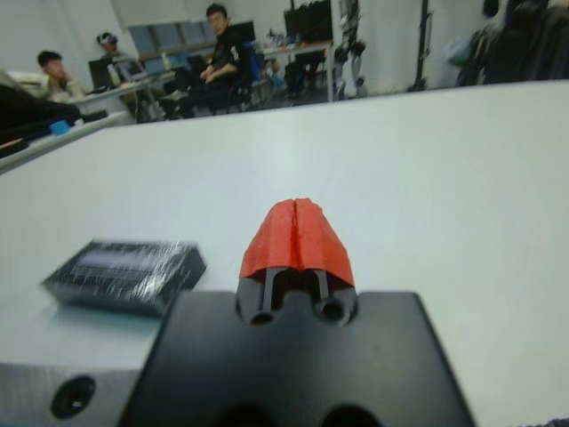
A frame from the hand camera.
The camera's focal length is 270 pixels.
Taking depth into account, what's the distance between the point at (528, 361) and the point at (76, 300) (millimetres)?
roughly 285 millimetres
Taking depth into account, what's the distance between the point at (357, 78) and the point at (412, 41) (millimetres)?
roughly 623 millimetres
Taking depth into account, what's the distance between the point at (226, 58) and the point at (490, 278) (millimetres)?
roughly 2012 millimetres
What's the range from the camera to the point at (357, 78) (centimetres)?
Close to 216.5 centimetres.
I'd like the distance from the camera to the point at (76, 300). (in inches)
Approximately 7.9 inches.
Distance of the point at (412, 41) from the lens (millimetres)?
Around 2250 millimetres.
